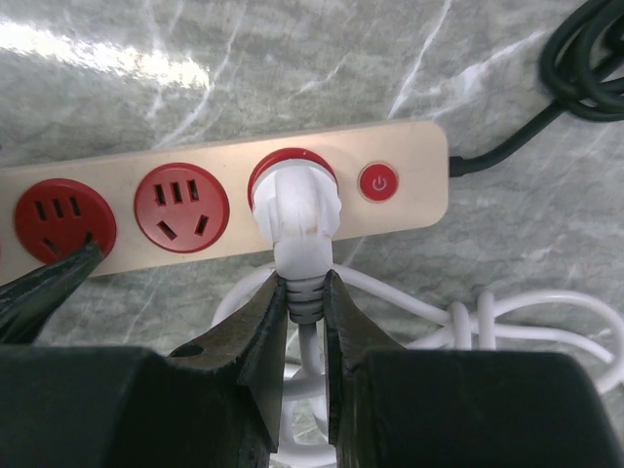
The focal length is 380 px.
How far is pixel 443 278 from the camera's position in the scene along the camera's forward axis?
0.691ft

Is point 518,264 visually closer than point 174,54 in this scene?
No

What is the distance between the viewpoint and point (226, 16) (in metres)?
0.160

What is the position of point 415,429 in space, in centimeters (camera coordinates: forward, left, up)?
(3.0, -0.8, -1.6)

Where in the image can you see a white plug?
[294,210]

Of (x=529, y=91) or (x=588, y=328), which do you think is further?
(x=588, y=328)

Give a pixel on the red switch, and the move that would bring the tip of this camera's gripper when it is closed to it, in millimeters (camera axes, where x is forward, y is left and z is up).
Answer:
(379, 182), offset (9, -30, 39)

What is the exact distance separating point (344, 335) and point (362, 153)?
0.090 metres

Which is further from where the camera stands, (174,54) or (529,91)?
(529,91)

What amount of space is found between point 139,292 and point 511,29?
0.219 metres

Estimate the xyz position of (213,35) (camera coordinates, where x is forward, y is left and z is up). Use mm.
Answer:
(162, 45, 83)

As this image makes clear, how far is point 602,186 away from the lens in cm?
20.7

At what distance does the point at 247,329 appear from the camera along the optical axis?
89 millimetres

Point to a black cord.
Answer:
(584, 58)

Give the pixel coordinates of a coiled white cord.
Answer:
(508,327)

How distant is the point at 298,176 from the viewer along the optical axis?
132 millimetres

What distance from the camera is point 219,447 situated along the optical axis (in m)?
0.060

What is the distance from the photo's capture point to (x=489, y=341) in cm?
20.0

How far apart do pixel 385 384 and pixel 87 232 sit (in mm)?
152

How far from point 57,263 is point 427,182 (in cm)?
14.2

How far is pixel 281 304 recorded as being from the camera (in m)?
0.111
